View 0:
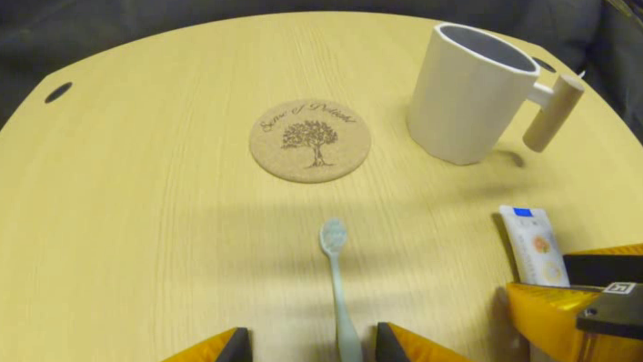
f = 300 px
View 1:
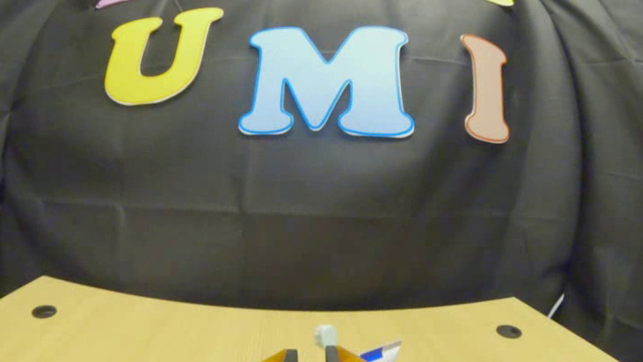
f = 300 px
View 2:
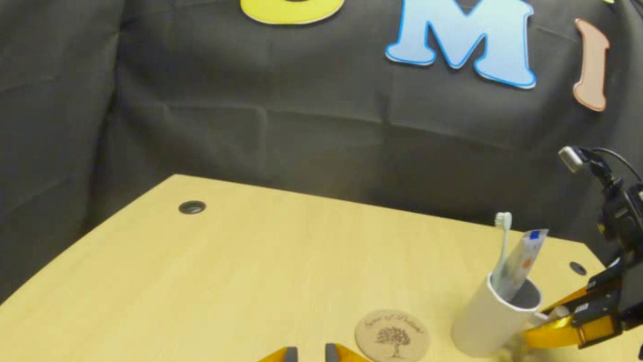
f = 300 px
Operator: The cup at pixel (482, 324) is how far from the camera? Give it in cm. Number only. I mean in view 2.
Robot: 28.1
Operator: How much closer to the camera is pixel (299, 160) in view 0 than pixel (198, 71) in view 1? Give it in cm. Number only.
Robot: 44.8
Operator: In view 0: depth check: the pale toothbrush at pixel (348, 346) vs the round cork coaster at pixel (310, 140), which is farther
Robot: round cork coaster
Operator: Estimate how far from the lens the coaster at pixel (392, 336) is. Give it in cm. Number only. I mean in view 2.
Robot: 32.3
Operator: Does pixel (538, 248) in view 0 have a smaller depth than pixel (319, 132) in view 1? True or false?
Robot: true
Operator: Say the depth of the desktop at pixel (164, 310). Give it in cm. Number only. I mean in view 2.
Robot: 32.0
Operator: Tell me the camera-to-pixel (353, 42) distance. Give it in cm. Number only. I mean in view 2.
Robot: 70.0
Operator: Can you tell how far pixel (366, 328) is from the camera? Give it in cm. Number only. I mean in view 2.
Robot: 33.9
